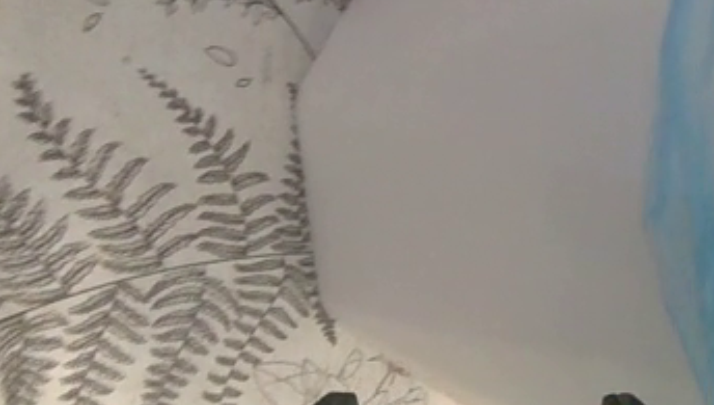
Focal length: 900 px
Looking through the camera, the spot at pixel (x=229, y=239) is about 0.249m away.
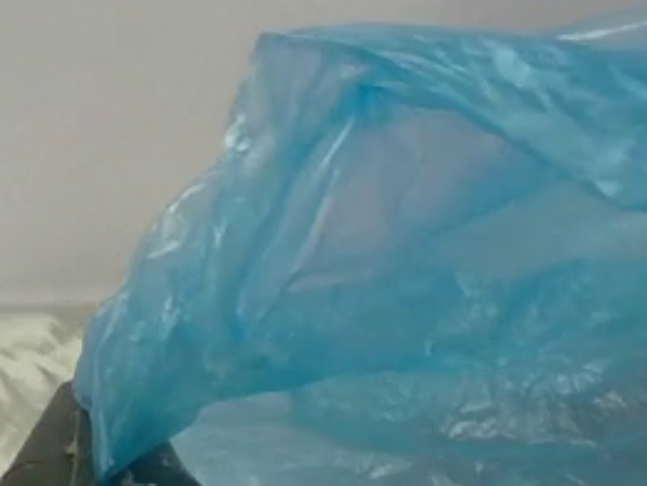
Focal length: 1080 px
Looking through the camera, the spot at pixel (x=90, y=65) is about 0.768m away.
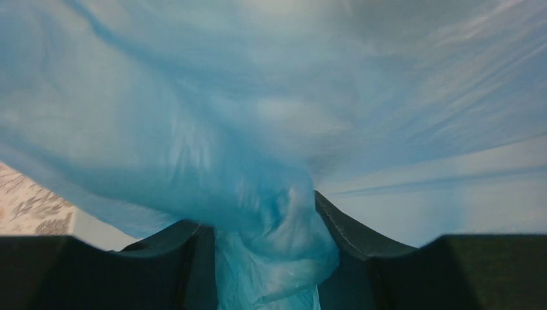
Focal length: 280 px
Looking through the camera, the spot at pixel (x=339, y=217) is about 0.103m away.
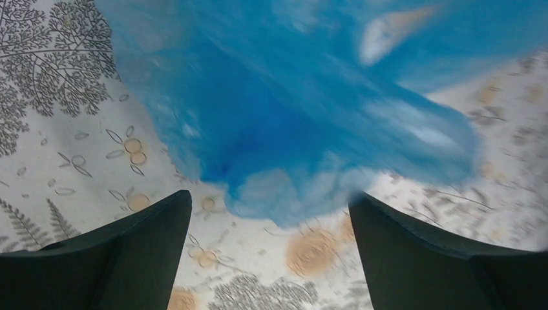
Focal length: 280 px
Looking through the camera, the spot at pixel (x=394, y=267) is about 0.095m away.
